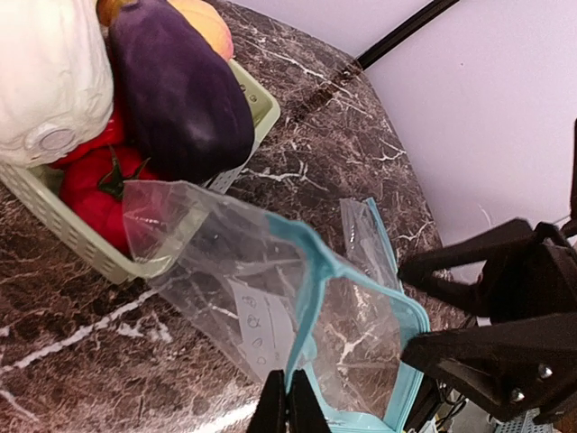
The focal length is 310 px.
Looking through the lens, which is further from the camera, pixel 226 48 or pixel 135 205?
pixel 226 48

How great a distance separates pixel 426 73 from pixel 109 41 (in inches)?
30.39

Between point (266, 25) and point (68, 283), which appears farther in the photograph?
point (266, 25)

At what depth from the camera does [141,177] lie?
7.04 inches

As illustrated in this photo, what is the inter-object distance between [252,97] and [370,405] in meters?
0.366

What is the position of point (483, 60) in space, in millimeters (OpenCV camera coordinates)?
(488, -377, 566)

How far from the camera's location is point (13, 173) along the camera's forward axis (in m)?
0.144

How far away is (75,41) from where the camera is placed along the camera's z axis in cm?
9.5

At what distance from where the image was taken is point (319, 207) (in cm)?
39.3

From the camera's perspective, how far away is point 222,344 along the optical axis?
0.243m

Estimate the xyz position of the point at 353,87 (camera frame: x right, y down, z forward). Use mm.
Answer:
(163, -291, 635)

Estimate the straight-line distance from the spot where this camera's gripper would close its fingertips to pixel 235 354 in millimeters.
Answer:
173

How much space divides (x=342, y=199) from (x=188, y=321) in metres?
0.273

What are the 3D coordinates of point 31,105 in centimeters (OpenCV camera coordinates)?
(-9.5, -4.3, 8.6)

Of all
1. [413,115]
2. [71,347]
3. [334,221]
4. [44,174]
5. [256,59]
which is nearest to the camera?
[71,347]

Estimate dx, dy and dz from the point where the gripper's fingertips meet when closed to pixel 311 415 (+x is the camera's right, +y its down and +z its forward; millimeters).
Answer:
(5, -6, -28)

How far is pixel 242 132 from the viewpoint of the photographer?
0.564 ft

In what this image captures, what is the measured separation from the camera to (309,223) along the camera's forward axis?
369 millimetres

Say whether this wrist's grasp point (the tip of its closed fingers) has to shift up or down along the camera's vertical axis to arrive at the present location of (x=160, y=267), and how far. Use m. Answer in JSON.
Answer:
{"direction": "up", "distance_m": 0.028}

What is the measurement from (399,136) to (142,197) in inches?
29.07

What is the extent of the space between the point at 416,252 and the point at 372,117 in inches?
11.87

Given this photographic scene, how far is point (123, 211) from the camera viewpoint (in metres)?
0.170

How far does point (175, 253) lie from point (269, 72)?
0.373m

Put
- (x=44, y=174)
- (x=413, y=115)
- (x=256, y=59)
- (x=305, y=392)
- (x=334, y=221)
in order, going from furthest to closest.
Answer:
(x=413, y=115), (x=256, y=59), (x=334, y=221), (x=44, y=174), (x=305, y=392)

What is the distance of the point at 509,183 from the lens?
0.563 m

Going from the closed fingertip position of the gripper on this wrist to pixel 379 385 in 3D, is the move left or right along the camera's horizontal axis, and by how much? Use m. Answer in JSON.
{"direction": "right", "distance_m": 0.122}

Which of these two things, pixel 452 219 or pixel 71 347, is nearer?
pixel 71 347
